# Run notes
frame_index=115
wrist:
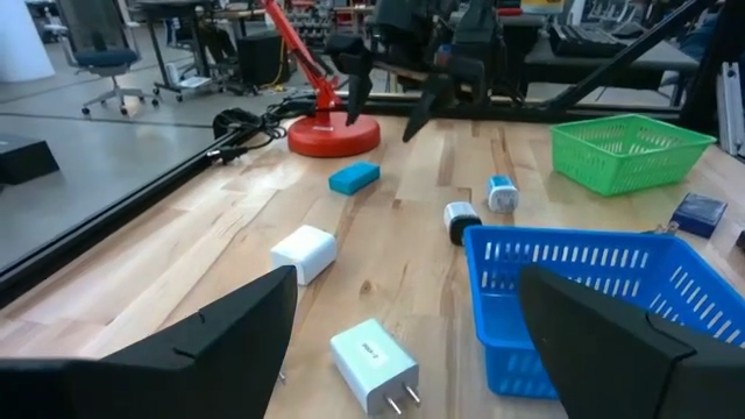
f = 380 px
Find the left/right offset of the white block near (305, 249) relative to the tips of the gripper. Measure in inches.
For the white block near (305, 249): 2.7 inches left.

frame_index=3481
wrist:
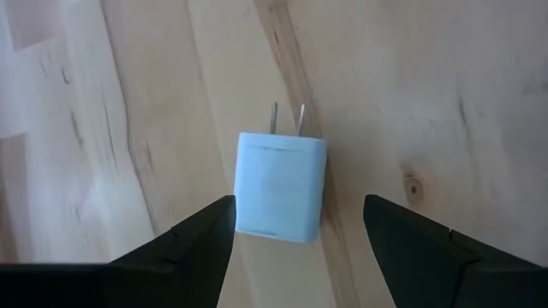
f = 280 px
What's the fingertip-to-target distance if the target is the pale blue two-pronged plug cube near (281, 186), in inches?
About 0.5 inches from the pale blue two-pronged plug cube near (281, 186).

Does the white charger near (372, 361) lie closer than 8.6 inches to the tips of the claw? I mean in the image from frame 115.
Yes.

